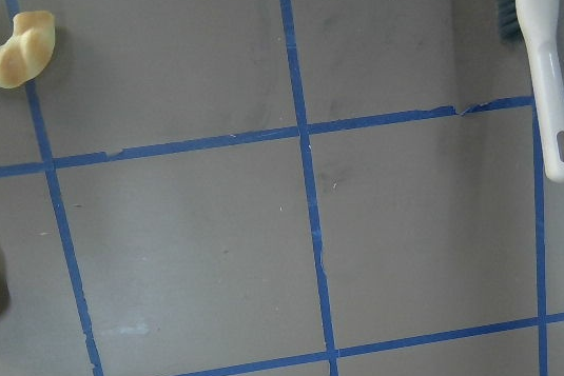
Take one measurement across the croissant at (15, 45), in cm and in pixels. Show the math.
True span ≈ 6.2 cm
Edge pixels: (15, 14), (15, 87)
Span in the image = 87 − 14 = 73 px
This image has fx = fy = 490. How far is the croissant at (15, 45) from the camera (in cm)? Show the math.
Depth = focal length × true span / span in the image = 490 × 6.2 / 73 = 41.6 cm
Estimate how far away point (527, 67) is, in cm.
48.1
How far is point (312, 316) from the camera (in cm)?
51.7
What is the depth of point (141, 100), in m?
0.457
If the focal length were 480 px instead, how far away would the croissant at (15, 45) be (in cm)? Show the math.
Depth = focal length × true span / span in the image = 480 × 6.2 / 73 = 40.8 cm
